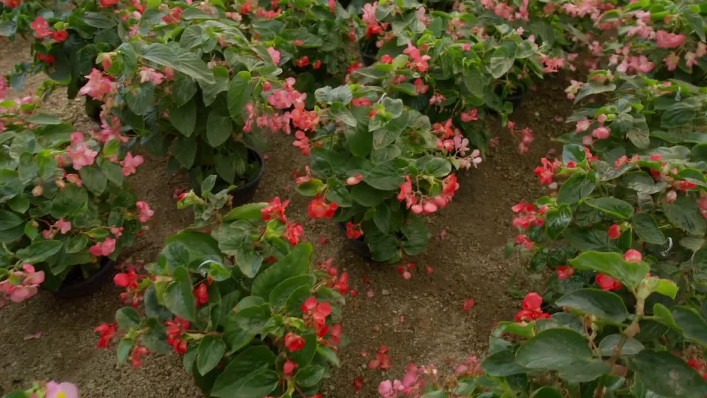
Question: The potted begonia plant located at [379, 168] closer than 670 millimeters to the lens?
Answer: No

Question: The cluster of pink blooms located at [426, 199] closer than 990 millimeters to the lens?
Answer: No

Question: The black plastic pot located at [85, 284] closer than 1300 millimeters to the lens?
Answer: No

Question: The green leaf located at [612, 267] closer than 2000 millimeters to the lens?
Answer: Yes

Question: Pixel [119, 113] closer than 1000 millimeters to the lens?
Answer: No

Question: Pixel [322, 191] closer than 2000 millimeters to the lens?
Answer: Yes

